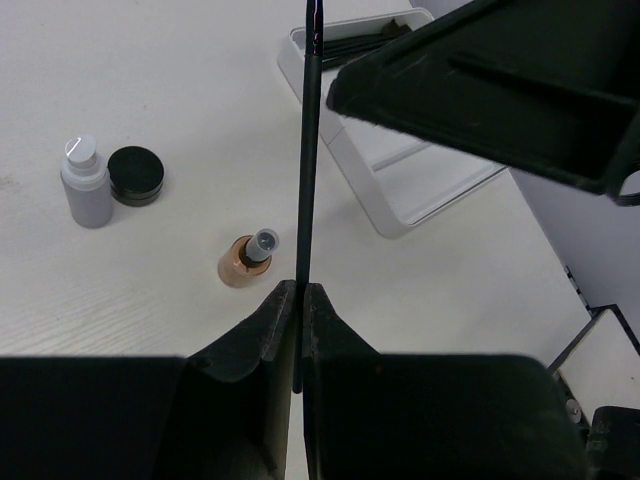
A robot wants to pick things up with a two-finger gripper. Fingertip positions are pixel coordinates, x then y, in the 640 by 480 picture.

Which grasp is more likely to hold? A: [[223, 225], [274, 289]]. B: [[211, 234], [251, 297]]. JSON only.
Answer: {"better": "A", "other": "slips"}

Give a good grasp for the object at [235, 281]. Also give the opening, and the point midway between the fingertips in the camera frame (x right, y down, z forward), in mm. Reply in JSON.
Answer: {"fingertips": [[228, 231], [277, 278]], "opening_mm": 56, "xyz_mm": [-52, 7, 320]}

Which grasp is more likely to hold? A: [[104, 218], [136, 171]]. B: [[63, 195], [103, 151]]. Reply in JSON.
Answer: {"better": "B", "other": "misses"}

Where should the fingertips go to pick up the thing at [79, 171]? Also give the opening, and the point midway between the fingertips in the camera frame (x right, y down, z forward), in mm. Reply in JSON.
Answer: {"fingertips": [[44, 178], [124, 173]], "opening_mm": 49, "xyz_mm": [-160, -49, 269]}

